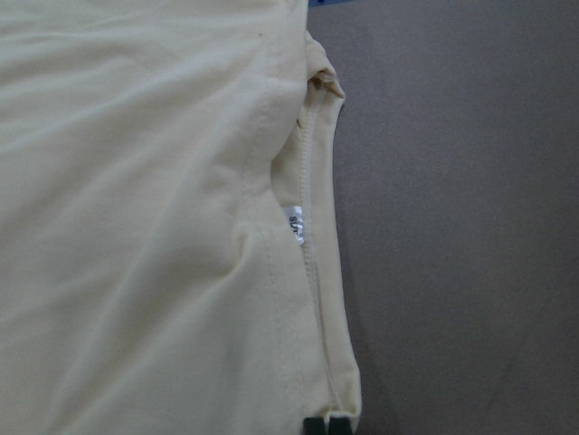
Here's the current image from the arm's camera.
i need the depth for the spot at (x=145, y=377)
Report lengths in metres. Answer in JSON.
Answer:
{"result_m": 0.156}
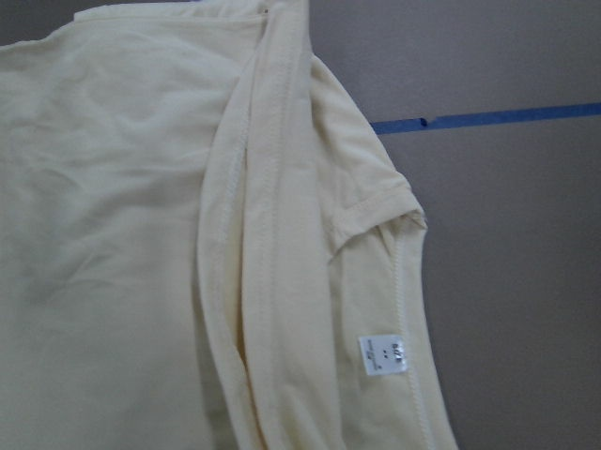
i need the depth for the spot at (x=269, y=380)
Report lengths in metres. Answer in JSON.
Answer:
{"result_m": 0.232}
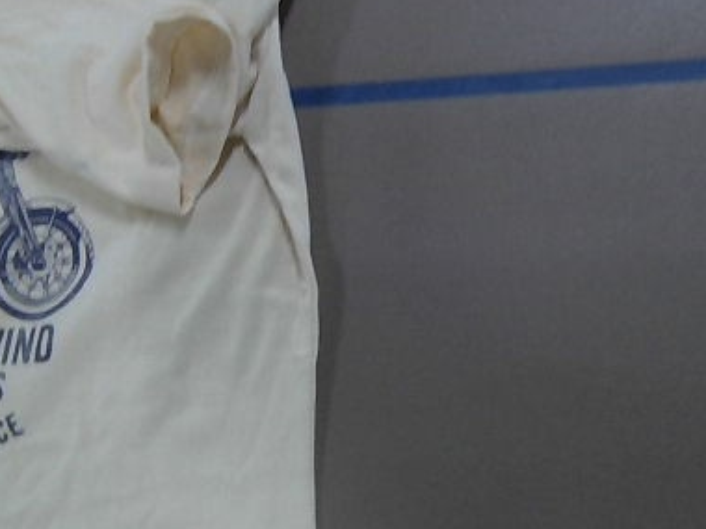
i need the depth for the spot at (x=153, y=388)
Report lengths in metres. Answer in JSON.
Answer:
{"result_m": 0.366}
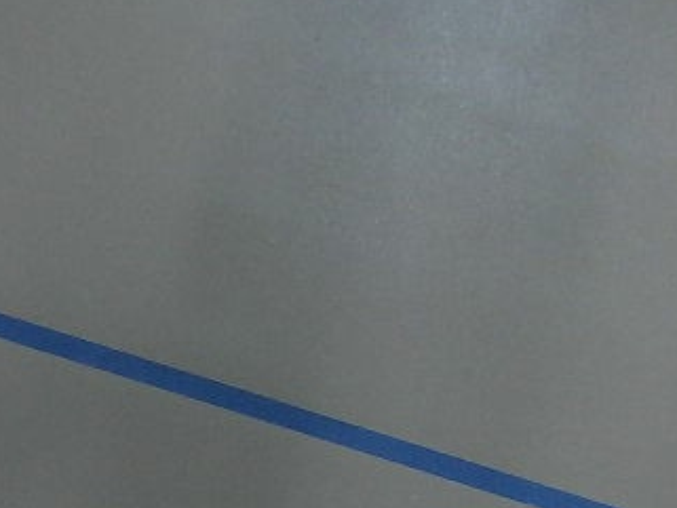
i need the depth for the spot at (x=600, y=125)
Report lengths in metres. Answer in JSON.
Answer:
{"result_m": 0.441}
